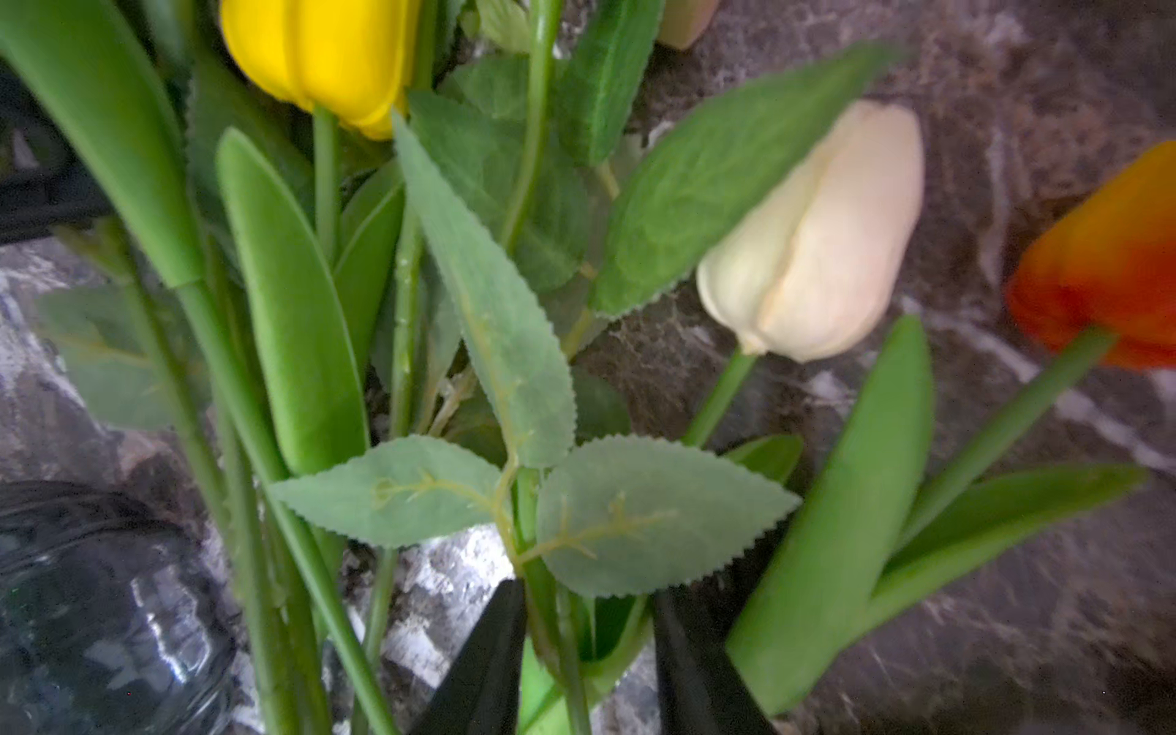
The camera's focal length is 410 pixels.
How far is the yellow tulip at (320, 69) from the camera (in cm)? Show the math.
Physical span: about 3.4 cm
Opposite edges: (242, 69), (412, 69)
Span in pixels = 412 - 242 = 170 px
Distance from the camera = focal length * physical span / span in pixels = 410 * 3.4 / 170 = 8.2 cm
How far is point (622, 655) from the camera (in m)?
0.097
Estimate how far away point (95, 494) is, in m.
0.126
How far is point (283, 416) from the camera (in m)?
0.081
